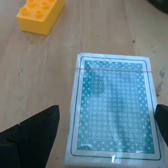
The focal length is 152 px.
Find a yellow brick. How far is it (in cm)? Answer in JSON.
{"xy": [41, 16], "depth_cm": 15.9}
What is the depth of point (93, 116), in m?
0.11
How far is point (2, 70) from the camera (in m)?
0.15
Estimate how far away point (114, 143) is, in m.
0.10
